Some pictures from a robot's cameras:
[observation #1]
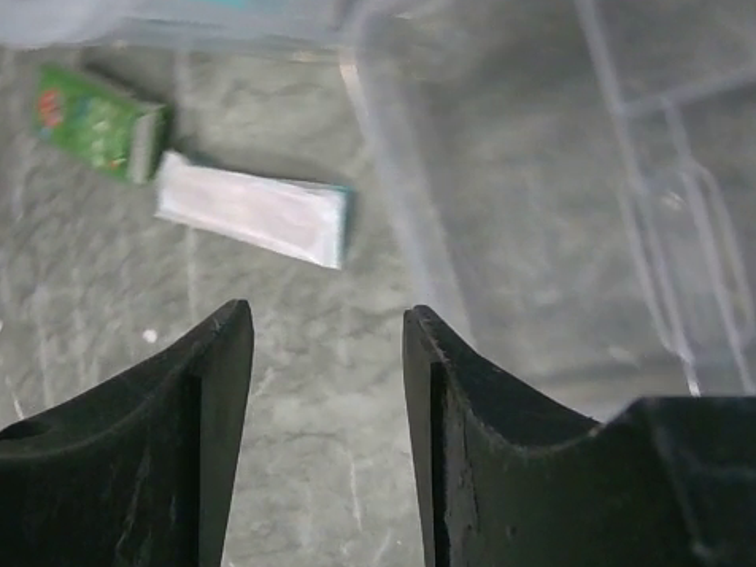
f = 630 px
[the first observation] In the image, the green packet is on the left.
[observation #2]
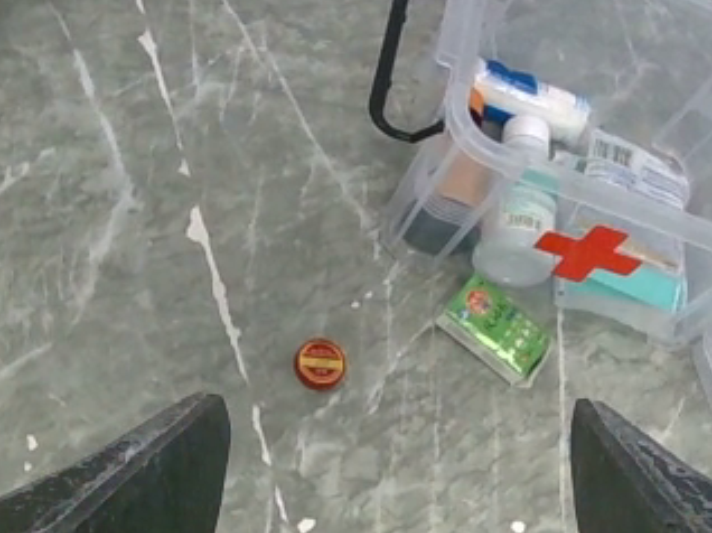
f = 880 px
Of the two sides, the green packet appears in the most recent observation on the right.
